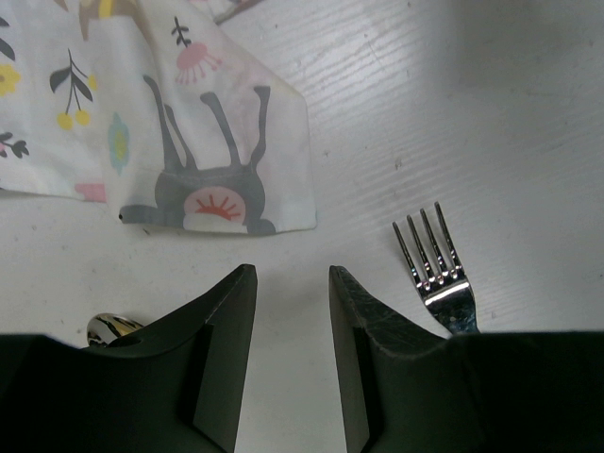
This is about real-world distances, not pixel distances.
Let me check the distance from pixel x=252, y=101 to pixel x=464, y=74.
=> 9.8 cm
Let me check the distance from pixel x=348, y=274 to pixel x=76, y=267.
=> 15.8 cm
Depth reading at pixel x=147, y=245?
=> 19.5 cm
How far from the camera would you say pixel x=151, y=122 is?
=> 18.4 cm
